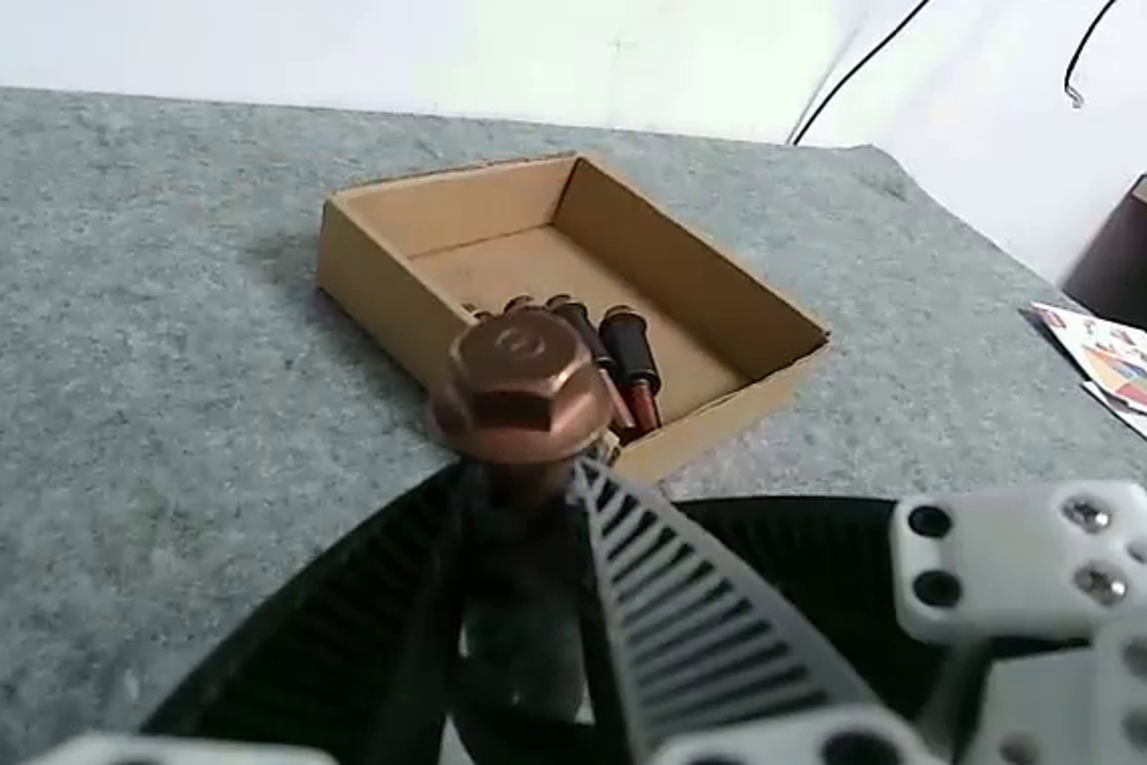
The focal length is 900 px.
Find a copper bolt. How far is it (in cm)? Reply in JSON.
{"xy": [523, 400], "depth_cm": 11.0}
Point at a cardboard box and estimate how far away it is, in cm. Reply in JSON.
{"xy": [487, 235], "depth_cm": 40.7}
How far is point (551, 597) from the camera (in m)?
0.116
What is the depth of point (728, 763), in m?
0.075
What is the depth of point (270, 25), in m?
0.472
